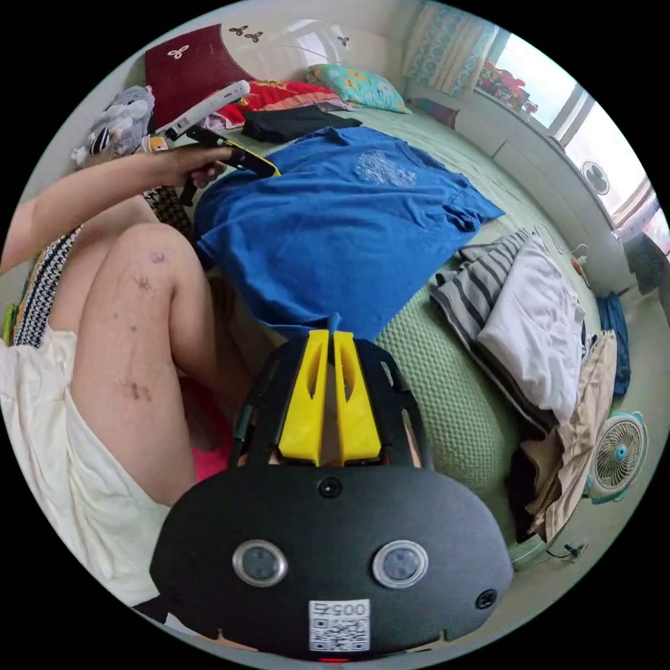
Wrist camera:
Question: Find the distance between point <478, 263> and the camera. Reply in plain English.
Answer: The camera sees point <478, 263> at a depth of 204 mm.

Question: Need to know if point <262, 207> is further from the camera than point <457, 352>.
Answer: Yep.

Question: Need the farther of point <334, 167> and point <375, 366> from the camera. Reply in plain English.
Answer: Out of point <334, 167> and point <375, 366>, the one further from the camera is point <334, 167>.

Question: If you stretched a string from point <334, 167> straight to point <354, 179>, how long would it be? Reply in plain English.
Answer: The actual distance between point <334, 167> and point <354, 179> is close to 46 mm.

